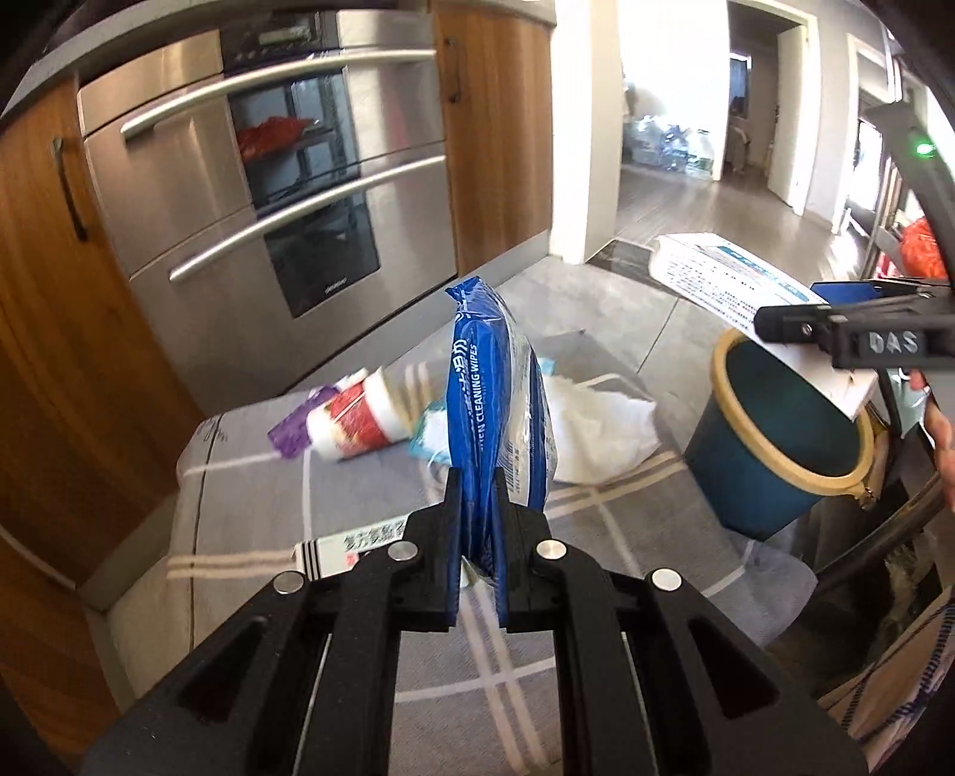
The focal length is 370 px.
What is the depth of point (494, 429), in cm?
12.1
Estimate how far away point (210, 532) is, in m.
0.27
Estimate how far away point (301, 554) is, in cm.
25.6
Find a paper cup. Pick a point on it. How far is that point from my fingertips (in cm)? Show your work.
Where the fingertips would meet: at (472, 487), depth ~ 13.1 cm
Paper cup: at (366, 418), depth ~ 29.4 cm
Forward = object depth - fingertip depth = 29.4 - 13.1 = 16.3 cm
Right of the fingertips ~ -8.8 cm
Down from the fingertips ~ -1.2 cm
Distance = sqrt(forward**2 + right**2 + down**2) = sqrt(16.3**2 + (-8.8)**2 + (-1.2)**2) = 18.6 cm
